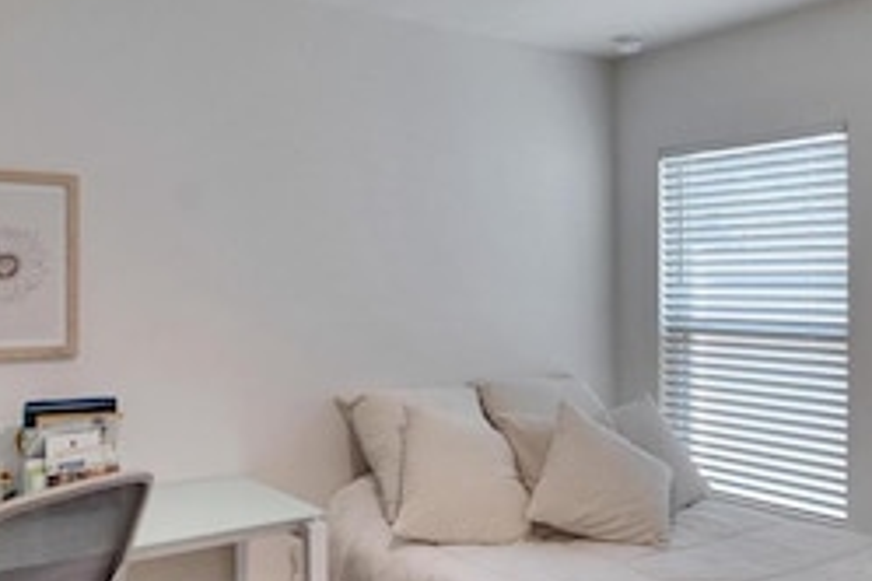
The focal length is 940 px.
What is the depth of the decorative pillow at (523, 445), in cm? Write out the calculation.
Endpoints: (493, 414), (532, 491)
Real size: about 29.0 cm
Size in the image = sqrt((532 - 493)^2 + (491 - 414)^2) = 86 px
Depth = focal length * real size / size in the image = 940 * 29.0 / 86 = 317.0 cm
